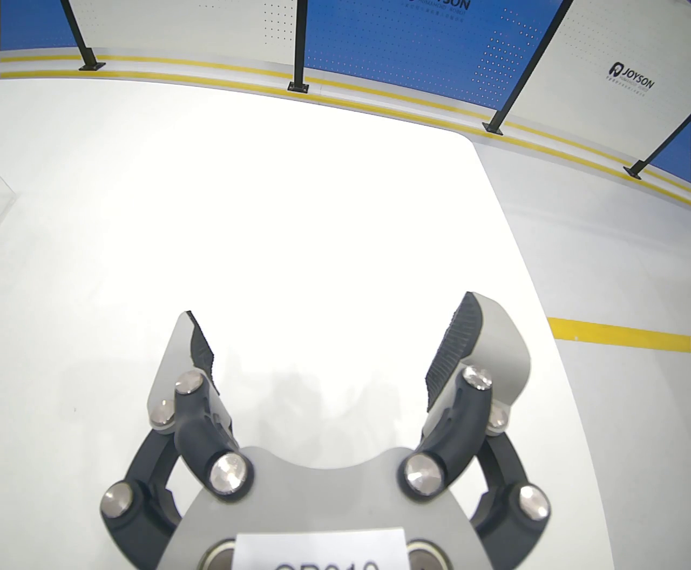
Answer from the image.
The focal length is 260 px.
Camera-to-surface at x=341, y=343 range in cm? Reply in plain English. That's 20.9 cm.
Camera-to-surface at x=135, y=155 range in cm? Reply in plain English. That's 28.2 cm.
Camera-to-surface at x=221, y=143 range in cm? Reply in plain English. That's 31.9 cm.
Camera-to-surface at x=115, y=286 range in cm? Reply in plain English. That's 20.1 cm.
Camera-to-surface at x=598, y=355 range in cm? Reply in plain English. That's 109.0 cm.
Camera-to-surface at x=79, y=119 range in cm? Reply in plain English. That's 29.8 cm.
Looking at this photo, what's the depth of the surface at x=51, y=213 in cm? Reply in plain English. About 22.4 cm from the camera.
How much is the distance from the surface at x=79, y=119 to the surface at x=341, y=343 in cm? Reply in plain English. ~40.7 cm
